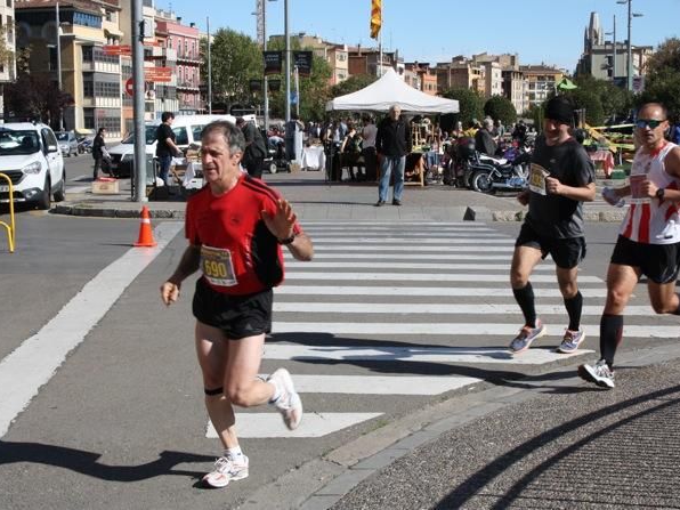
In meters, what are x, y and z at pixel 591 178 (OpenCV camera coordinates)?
(1.84, -0.56, 8.19)

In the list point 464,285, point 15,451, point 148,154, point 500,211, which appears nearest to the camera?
point 15,451

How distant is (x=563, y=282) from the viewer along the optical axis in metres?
8.46

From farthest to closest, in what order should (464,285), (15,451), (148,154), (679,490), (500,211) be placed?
(148,154) → (500,211) → (464,285) → (15,451) → (679,490)

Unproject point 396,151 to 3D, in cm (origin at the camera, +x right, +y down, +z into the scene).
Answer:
(109, -200, 2159)

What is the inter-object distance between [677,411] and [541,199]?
2.22 m

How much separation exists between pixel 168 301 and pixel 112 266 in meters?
8.46

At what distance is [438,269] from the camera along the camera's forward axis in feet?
44.8

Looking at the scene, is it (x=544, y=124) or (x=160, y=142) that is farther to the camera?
(x=160, y=142)

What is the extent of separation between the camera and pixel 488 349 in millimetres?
9000

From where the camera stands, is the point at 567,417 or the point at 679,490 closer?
the point at 679,490

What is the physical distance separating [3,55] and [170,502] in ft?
204

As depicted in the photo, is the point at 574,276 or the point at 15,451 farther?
the point at 574,276

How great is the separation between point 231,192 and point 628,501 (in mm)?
2334

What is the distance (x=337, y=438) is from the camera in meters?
6.53

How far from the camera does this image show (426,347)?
29.8 ft

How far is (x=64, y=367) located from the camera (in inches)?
327

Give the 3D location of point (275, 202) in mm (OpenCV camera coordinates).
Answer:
(-307, -250, 5328)

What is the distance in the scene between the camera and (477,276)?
13.1m

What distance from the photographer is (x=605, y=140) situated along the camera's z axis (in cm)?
3616

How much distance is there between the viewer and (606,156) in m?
33.4

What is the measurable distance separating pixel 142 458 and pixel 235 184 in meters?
1.68

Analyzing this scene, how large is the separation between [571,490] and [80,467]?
256cm
